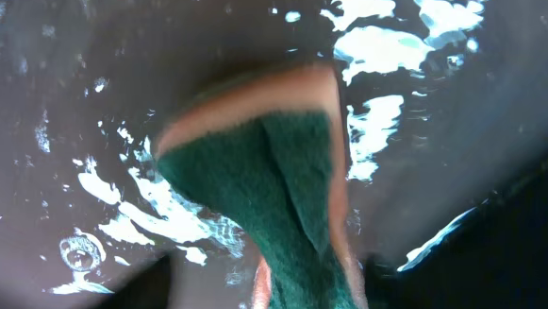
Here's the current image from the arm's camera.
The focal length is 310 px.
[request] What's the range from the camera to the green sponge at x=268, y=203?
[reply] That's 3.4 in.
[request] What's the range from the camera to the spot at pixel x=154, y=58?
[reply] That's 3.6 in.
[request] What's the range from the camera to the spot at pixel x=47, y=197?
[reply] That's 4.4 in.
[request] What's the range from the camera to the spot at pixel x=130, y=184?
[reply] That's 4.3 in.
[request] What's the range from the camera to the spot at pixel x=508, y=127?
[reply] That's 4.0 in.
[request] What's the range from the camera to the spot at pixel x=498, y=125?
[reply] That's 3.9 in.
